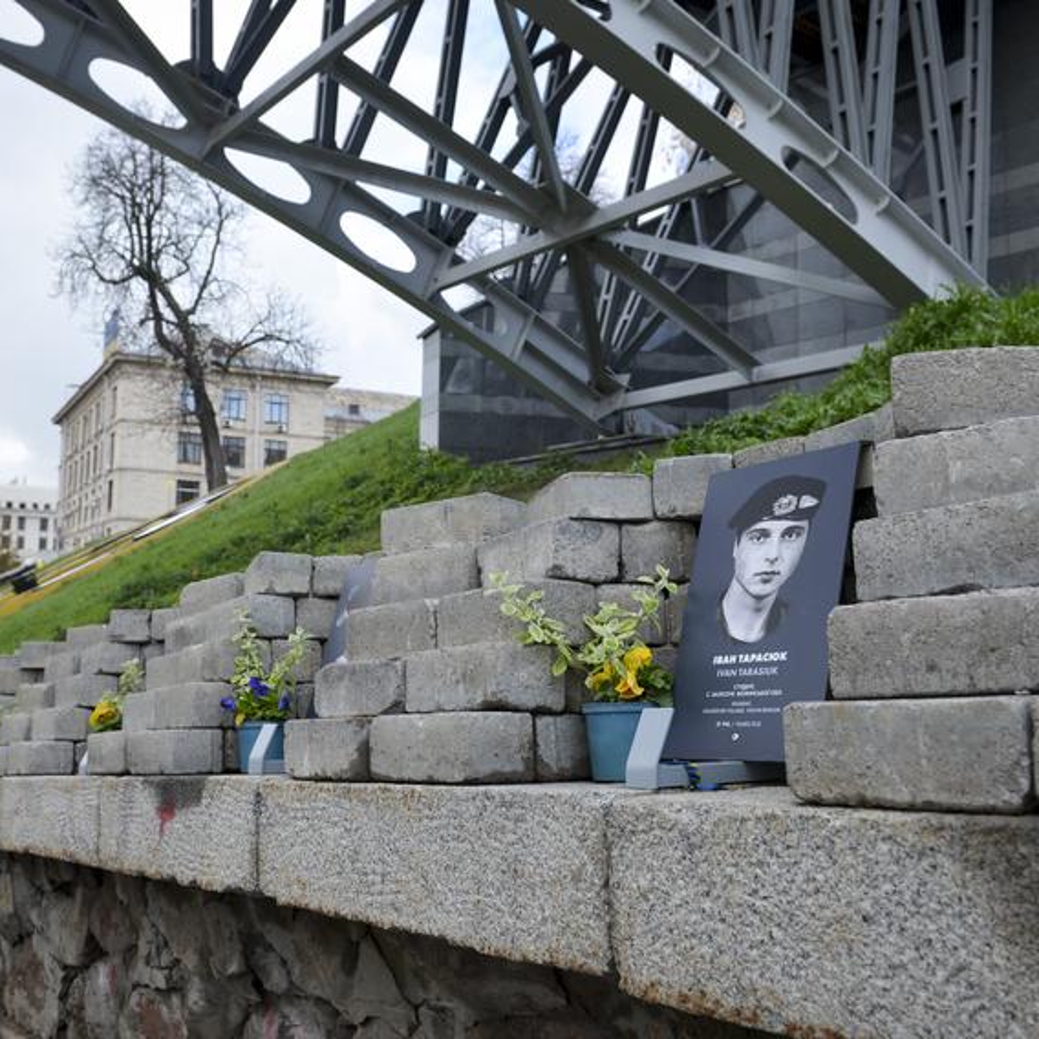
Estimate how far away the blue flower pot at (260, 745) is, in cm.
557.8
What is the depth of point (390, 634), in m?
4.60
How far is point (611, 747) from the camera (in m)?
3.72
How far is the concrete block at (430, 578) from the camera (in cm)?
474.2
